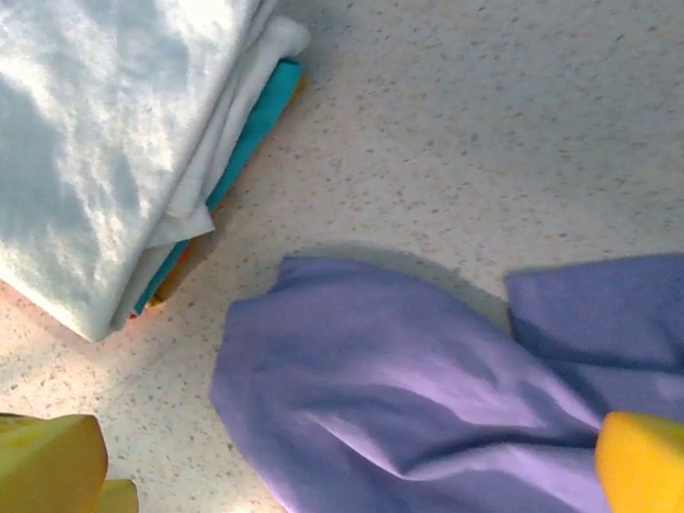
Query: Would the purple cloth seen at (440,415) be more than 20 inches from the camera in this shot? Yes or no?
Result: no
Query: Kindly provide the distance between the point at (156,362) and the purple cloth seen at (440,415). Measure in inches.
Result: Looks like 7.6 inches.
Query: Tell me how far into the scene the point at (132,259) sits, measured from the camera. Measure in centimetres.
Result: Roughly 28.7 centimetres from the viewpoint.
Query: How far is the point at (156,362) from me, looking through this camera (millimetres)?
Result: 337 millimetres from the camera.
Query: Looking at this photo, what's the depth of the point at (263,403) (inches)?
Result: The point at (263,403) sits about 11.9 inches away.
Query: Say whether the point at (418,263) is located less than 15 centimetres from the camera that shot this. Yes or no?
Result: no
